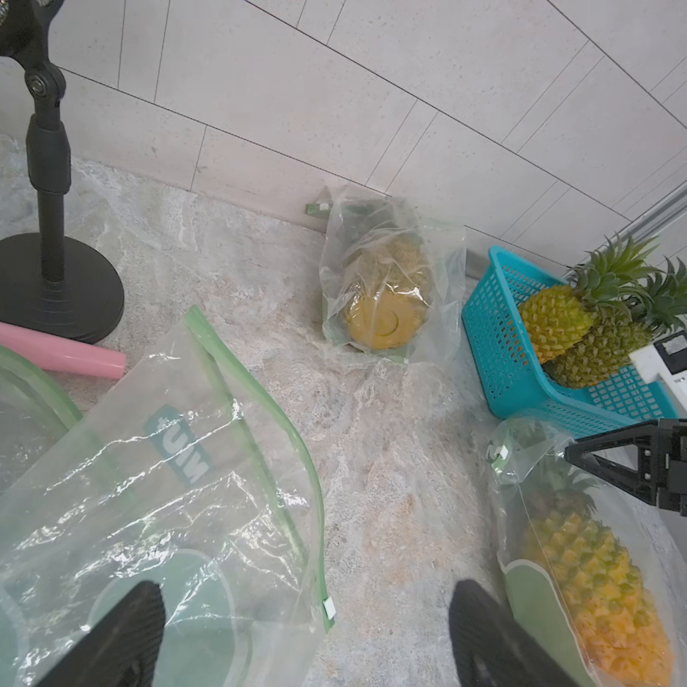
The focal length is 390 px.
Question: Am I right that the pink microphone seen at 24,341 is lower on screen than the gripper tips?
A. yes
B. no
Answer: B.

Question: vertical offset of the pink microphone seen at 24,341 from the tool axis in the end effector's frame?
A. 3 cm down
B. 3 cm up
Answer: A.

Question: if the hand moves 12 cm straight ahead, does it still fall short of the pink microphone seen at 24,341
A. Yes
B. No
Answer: A.

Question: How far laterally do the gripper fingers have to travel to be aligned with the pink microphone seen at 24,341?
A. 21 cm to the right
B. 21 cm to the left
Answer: B.

